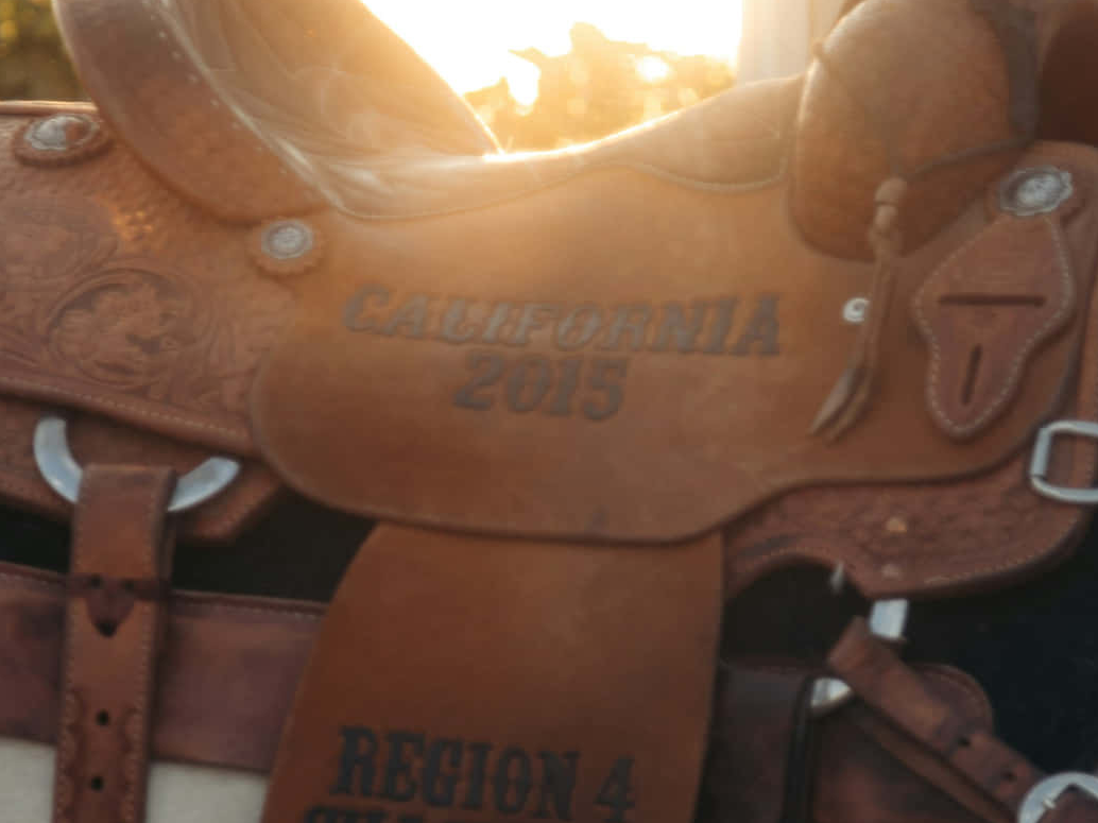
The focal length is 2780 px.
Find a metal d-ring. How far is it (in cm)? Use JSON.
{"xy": [71, 472], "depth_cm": 139.5}
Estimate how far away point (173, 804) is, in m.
1.343
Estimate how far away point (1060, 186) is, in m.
1.328
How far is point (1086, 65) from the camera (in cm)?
142.4
